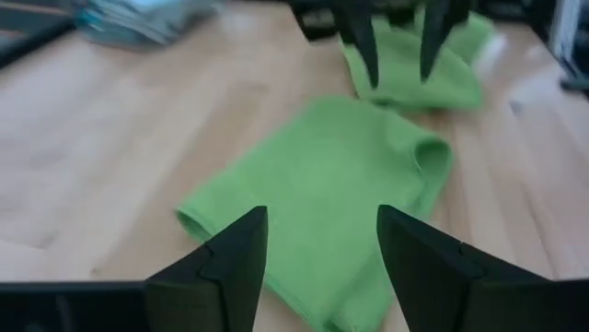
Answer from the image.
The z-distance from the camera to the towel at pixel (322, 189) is 0.251 m.
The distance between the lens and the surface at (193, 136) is 0.300 m.
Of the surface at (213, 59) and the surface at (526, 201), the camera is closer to the surface at (526, 201).
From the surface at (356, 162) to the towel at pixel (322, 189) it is 0.043 m.
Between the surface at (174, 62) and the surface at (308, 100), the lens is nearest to the surface at (308, 100).
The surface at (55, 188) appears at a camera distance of 0.253 m.
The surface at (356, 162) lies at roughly 0.268 m from the camera.
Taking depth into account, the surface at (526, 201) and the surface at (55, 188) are 0.401 m apart.
